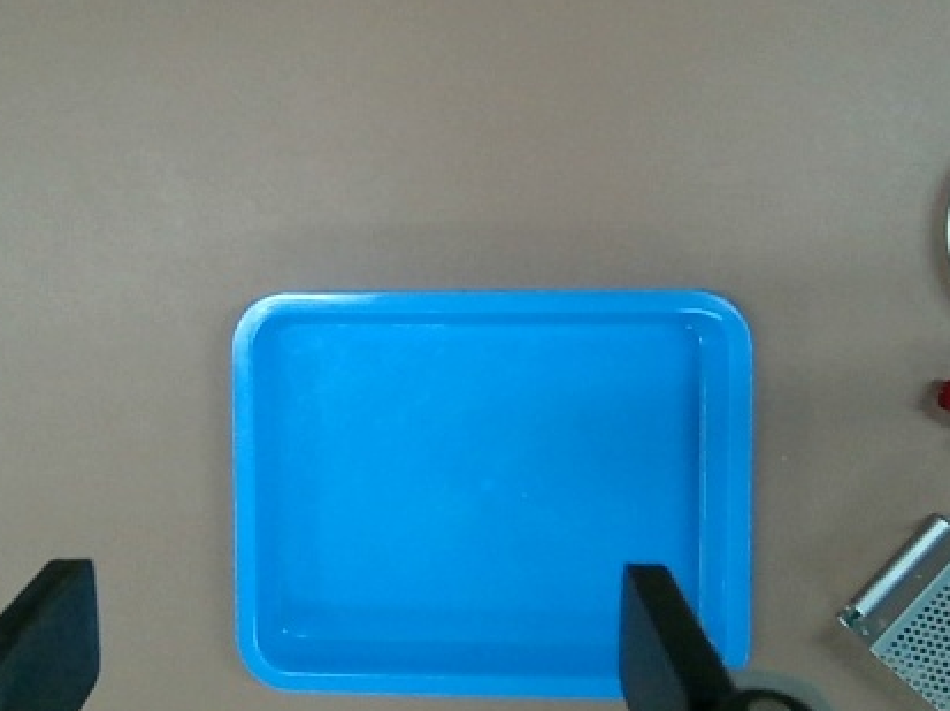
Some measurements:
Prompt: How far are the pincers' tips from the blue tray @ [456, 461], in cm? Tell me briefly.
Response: Around 44.7 centimeters to the blue tray.

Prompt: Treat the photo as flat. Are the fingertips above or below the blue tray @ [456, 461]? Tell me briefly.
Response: In the photo, the fingertips are below the blue tray @ [456, 461].

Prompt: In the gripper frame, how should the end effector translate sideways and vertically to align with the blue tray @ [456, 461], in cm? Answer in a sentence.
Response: Move 3.8 centimeters right and 10.1 centimeters down.

